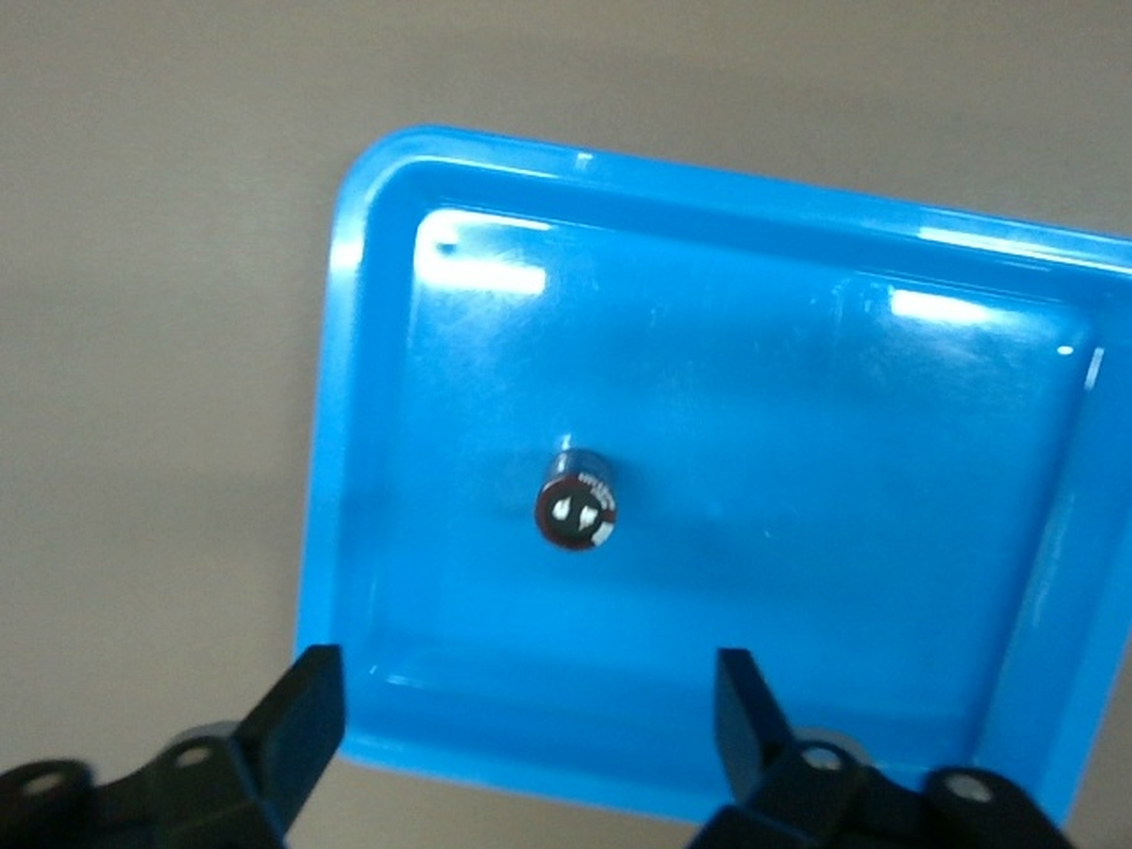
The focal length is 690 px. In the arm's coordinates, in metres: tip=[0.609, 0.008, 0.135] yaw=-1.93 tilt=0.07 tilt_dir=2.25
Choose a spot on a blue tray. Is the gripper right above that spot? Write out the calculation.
Blue tray: at (855, 405)
Spot straight below the gripper: (559, 526)
Error right in the image ≈ 0.127 m
Error up in the image ≈ 0.051 m
Image right, in the arm's axes = (cos(yaw), sin(yaw)) = (cos(-1.93), sin(-1.93)) = (-0.352, -0.936)
Image up, in the arm's axes = (-sin(yaw), cos(yaw)) = (0.936, -0.352)
Move = error right · image right + error up · image up = 0.127 · (-0.352, -0.936) + 0.051 · (0.936, -0.352) = (0.003, -0.137) m
Goal = tip + move = (0.609, 0.008) + (0.003, -0.137) = (0.612, -0.129) m
Length of the move = √(0.003² + (-0.137)²) = 0.137 m
Lined up (within 0.02 m)? 0.137 ≥ 0.02, so no
